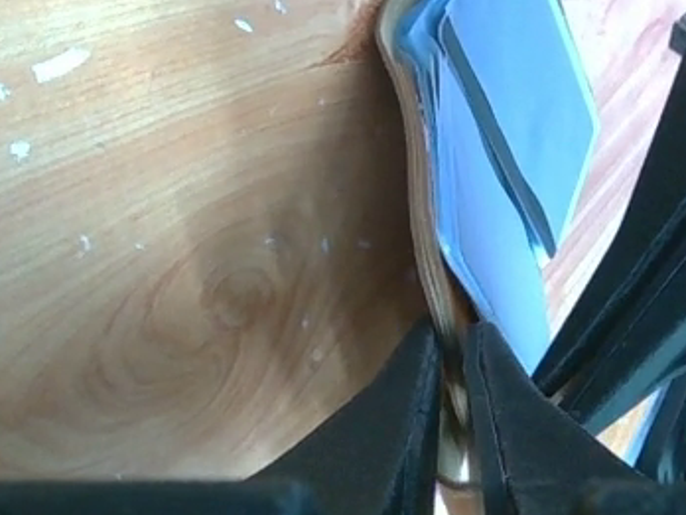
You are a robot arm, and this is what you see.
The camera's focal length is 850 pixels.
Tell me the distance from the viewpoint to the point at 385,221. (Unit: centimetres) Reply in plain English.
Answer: The point at 385,221 lies at roughly 18.9 centimetres from the camera.
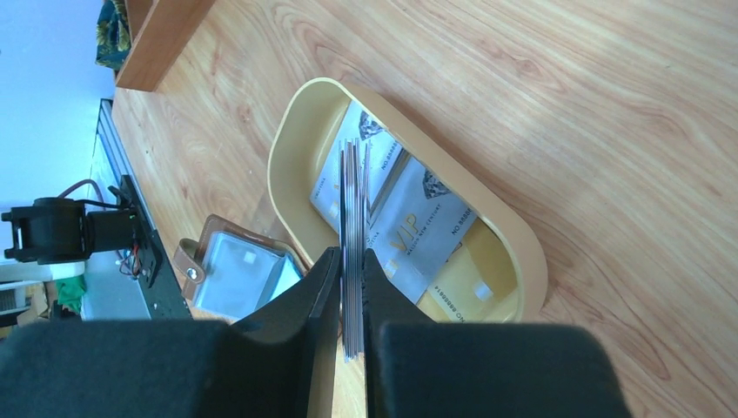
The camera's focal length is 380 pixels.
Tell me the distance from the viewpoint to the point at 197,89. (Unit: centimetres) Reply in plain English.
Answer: The point at 197,89 lies at roughly 43.7 centimetres from the camera.
